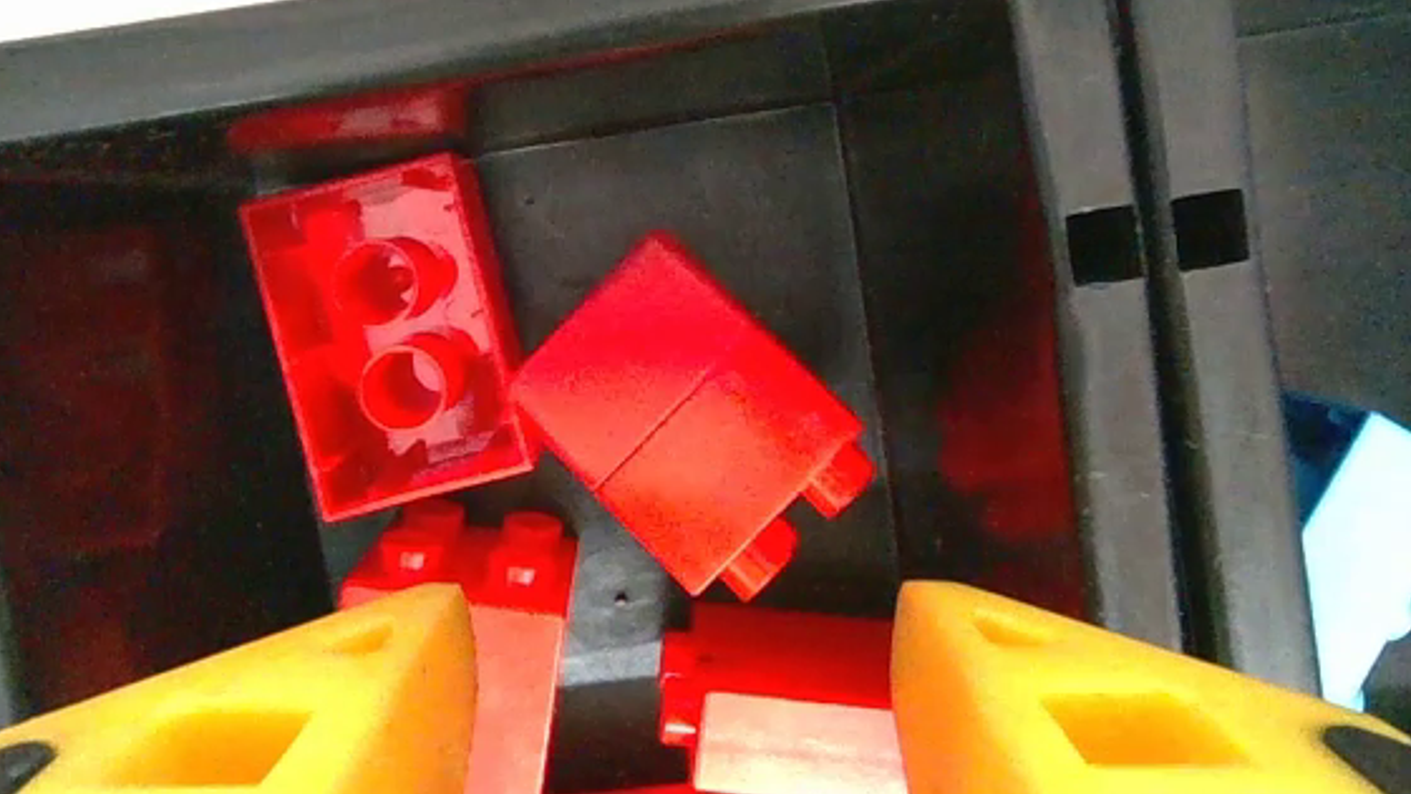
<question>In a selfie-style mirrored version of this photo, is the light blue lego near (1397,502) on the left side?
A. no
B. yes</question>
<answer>B.</answer>
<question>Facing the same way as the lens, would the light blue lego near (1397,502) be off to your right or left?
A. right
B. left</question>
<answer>A.</answer>
